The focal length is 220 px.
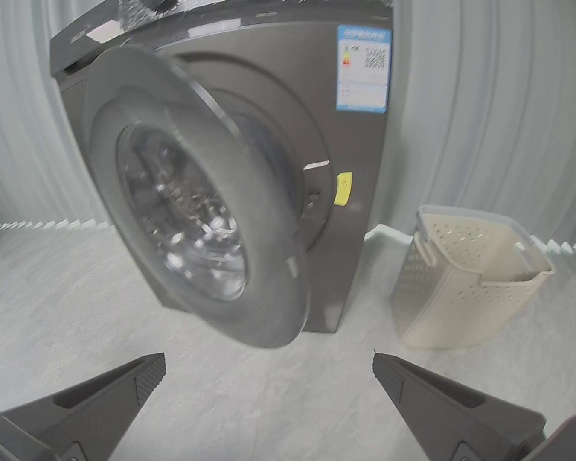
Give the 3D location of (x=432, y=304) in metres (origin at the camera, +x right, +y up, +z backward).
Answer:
(0.349, -0.170, -0.466)

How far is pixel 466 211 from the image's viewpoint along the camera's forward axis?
56.2 centimetres

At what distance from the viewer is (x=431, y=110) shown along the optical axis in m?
0.709

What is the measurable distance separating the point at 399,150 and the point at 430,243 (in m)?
0.512

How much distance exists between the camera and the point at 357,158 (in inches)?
12.59

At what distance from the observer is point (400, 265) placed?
87.5 centimetres

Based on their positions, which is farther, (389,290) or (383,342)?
(389,290)

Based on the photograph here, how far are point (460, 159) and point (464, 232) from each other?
393 mm

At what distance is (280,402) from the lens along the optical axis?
473mm

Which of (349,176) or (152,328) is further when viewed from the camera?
(152,328)

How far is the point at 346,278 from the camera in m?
0.469

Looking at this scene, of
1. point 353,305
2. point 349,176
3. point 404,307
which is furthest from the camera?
point 353,305

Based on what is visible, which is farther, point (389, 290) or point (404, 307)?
point (389, 290)

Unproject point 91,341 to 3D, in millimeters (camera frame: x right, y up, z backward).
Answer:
(-695, -393, -549)

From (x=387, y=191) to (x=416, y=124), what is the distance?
29.6cm

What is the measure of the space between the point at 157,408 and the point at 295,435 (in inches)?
14.69

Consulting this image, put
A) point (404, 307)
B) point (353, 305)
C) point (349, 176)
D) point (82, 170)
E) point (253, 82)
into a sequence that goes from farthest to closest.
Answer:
1. point (82, 170)
2. point (353, 305)
3. point (404, 307)
4. point (349, 176)
5. point (253, 82)

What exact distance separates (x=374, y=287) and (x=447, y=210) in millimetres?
370

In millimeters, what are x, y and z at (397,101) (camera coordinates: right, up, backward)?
(405, 472, -714)

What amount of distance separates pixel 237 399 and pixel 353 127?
64.8 centimetres

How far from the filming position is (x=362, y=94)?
26.6 cm

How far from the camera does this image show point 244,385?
50.5 centimetres

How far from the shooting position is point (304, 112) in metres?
0.292
